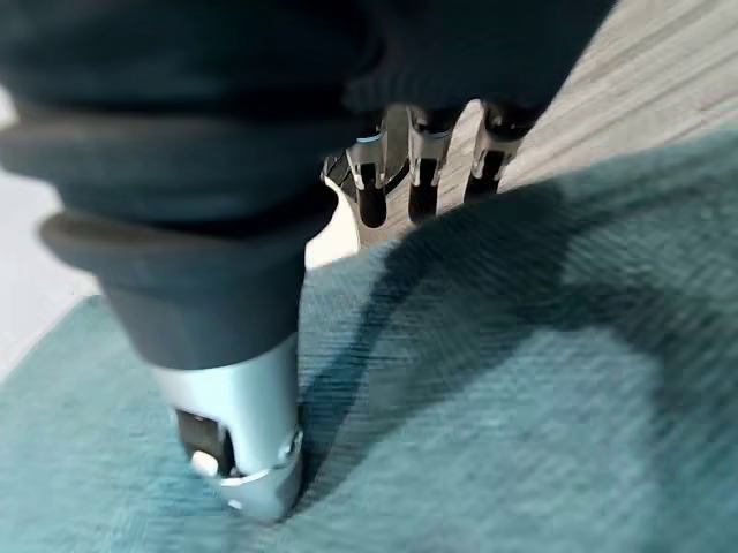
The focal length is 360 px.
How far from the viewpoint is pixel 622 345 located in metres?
0.066

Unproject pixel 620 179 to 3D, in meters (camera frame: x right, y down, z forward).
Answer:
(0.067, -0.029, 0.091)

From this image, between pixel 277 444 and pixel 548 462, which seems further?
pixel 277 444

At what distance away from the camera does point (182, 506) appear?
3.59 inches

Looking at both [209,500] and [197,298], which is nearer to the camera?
[197,298]

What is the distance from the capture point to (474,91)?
7.5 centimetres

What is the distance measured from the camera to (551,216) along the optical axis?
0.095 meters

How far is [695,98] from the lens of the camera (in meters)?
0.630

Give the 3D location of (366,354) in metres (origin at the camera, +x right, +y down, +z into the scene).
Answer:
(0.004, 0.016, 0.095)

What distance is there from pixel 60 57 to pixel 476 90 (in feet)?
0.227

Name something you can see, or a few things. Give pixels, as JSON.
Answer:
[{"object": "blue cloth", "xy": [518, 404]}]

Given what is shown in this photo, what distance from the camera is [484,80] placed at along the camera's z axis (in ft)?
0.237

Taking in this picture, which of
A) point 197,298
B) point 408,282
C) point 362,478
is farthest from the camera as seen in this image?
point 408,282

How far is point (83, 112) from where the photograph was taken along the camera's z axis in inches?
1.70

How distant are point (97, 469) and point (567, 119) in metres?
0.916

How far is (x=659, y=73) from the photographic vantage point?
0.677 m

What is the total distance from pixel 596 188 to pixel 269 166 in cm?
8.6
